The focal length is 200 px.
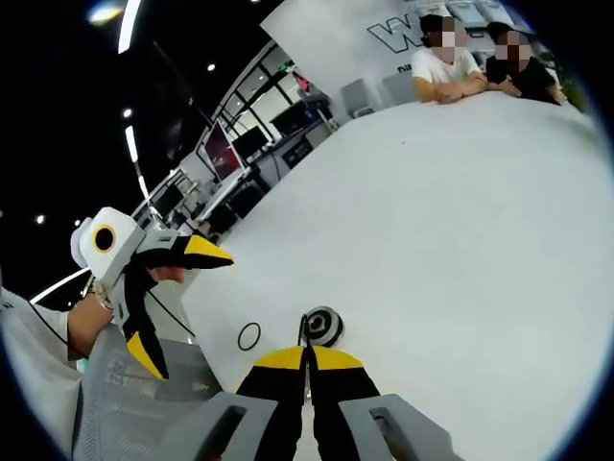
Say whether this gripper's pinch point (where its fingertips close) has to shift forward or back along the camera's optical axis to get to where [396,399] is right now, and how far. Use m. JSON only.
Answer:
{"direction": "back", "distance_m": 0.076}

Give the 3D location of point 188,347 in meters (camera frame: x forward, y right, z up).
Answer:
(0.295, -0.224, -0.187)

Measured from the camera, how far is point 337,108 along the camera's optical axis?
203.0 centimetres

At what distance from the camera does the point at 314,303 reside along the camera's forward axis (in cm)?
23.2

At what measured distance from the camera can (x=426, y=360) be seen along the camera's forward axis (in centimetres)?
12.0

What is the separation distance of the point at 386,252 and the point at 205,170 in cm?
592.6

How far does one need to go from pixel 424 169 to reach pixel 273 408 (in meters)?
0.37

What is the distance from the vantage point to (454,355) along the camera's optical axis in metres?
0.11

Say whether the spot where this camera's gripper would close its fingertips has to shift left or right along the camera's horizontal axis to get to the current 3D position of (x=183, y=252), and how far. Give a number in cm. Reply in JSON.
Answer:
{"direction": "left", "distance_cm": 11.6}

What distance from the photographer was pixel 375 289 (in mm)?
197

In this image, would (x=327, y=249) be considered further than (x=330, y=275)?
Yes

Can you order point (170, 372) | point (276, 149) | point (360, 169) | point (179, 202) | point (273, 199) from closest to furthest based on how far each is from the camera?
point (170, 372) → point (360, 169) → point (273, 199) → point (276, 149) → point (179, 202)

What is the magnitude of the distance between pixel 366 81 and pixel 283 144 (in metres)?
1.19

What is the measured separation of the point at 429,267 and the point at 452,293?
39 mm

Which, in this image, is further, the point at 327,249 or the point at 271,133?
the point at 271,133

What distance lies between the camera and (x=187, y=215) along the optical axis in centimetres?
373.6

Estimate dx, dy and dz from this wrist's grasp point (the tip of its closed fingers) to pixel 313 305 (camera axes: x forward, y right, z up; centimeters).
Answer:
(10.4, 0.1, -0.7)

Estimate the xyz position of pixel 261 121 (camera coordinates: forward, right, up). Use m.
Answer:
(3.574, -0.992, 2.608)

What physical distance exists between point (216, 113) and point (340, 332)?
16.317 ft

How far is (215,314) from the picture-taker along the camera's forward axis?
338 mm

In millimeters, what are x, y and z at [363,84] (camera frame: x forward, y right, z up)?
(1604, 580, 1744)

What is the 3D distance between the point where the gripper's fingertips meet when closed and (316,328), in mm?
59

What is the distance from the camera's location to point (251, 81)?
111.48 inches

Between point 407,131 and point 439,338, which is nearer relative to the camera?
point 439,338

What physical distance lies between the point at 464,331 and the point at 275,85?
405.4 centimetres

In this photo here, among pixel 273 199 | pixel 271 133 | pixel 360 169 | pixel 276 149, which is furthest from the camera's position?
pixel 271 133

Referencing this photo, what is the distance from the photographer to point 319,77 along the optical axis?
1.78 metres
